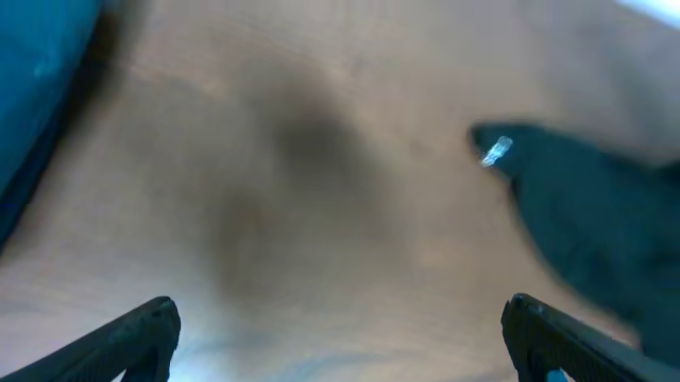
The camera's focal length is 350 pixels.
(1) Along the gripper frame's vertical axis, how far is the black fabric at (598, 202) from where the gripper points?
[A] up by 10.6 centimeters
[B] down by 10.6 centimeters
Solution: B
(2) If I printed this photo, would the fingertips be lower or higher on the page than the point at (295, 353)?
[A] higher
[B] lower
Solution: A
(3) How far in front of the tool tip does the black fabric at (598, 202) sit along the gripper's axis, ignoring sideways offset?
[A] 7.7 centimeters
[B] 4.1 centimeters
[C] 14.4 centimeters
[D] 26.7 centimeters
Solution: D
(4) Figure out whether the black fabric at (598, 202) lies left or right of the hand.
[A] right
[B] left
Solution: A
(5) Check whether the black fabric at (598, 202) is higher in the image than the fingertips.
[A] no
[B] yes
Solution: B
